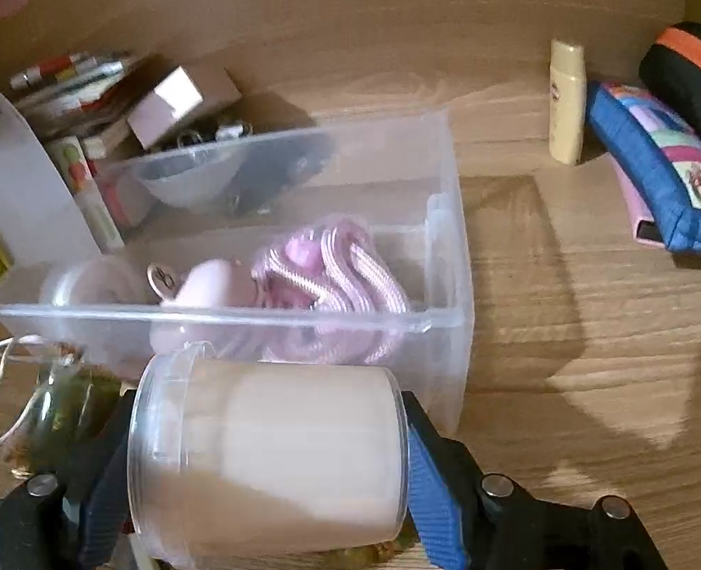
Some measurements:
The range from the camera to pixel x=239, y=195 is 30.5 cm.
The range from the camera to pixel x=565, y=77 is 27.5 cm.
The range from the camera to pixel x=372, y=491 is 9.5 cm.
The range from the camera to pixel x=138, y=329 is 16.7 cm.
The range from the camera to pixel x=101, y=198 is 30.0 cm.
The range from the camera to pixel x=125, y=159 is 31.2 cm.
